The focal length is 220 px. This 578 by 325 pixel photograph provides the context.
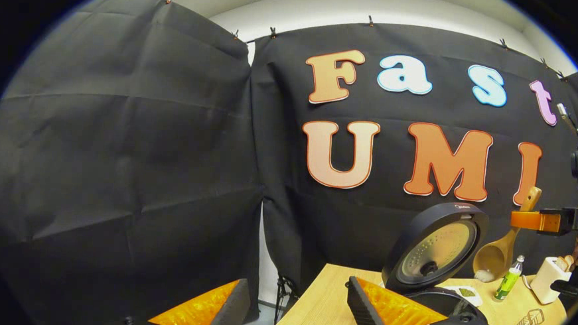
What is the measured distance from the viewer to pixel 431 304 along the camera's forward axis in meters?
0.270

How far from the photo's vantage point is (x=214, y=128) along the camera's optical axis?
31.62 inches

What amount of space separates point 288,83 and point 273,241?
2.988 ft

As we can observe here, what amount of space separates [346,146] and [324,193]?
0.250 m

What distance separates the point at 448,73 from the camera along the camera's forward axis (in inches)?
24.96

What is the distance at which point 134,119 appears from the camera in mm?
482

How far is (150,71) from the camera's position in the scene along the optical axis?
52.4cm

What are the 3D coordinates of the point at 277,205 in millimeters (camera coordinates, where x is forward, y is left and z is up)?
(1048, 58, -244)

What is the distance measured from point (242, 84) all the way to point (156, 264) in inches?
37.81

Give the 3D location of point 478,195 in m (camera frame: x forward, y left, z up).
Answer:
(0.560, -0.724, -0.110)

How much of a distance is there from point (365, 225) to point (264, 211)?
0.517m

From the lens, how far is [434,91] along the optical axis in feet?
2.187

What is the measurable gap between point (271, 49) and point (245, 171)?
0.778m

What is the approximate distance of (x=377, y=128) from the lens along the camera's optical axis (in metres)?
0.762

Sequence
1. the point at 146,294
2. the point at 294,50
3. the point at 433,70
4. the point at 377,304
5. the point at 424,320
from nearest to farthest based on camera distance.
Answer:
the point at 424,320
the point at 377,304
the point at 146,294
the point at 433,70
the point at 294,50

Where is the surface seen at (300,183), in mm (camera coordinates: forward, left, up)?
(978, -52, -110)

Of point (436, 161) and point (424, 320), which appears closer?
point (424, 320)

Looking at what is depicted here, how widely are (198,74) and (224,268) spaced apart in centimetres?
91.1

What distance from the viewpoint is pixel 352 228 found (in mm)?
824

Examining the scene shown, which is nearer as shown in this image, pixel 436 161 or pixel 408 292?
pixel 408 292

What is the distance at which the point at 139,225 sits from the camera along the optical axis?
0.461 m

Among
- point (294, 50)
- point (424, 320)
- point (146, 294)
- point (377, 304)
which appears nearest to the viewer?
point (424, 320)

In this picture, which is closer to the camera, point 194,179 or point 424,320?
point 424,320
